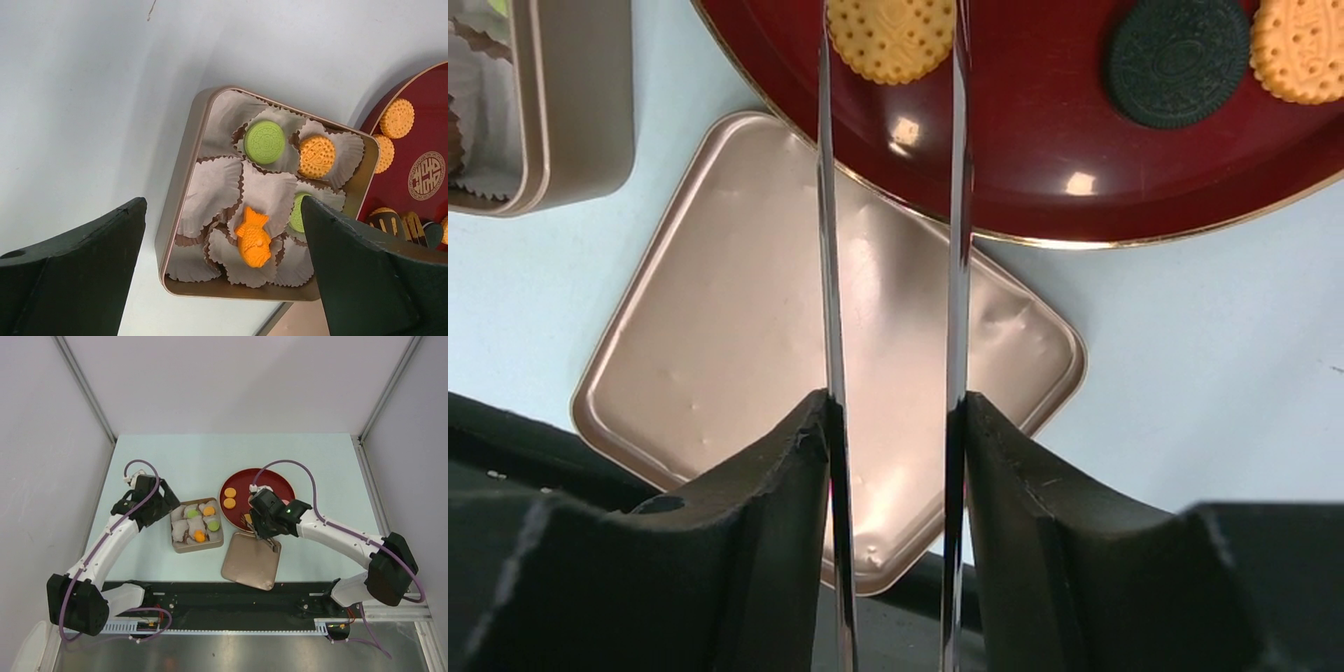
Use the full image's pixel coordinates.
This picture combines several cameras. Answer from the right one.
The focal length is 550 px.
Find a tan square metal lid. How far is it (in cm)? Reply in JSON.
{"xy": [714, 364], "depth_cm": 25.6}
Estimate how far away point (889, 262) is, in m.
0.23
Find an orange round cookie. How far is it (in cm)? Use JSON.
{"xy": [889, 37], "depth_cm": 18.9}
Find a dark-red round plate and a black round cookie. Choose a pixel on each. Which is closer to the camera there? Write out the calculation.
Dark-red round plate: pixel (1051, 140), depth ≈ 20.6 cm
Black round cookie: pixel (1179, 56), depth ≈ 18.2 cm
Depths: 18.2 < 20.6
Closer to the camera: black round cookie
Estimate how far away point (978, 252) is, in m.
0.22
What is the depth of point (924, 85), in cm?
20.2
